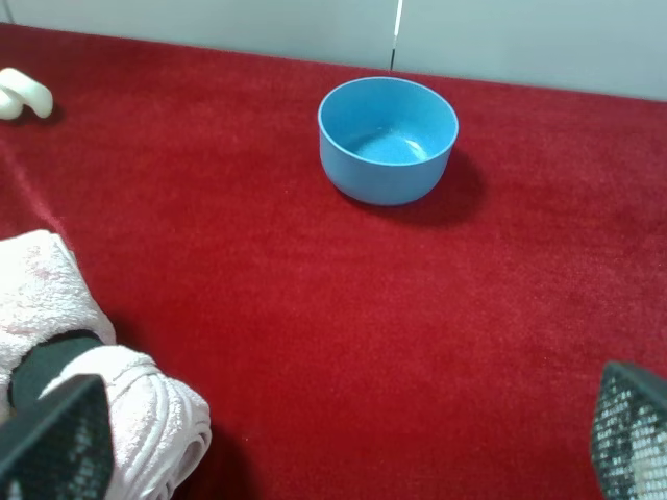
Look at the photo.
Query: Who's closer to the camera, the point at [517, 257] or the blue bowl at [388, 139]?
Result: The nearer one is the point at [517, 257].
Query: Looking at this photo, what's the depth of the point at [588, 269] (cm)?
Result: The camera is 49.9 cm from the point at [588, 269].
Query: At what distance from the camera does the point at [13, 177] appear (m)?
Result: 0.520 m from the camera.
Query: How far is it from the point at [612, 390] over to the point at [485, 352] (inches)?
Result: ~13.4 in
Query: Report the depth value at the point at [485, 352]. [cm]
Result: 44.3 cm or so.
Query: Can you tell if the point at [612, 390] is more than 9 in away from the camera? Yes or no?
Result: No.
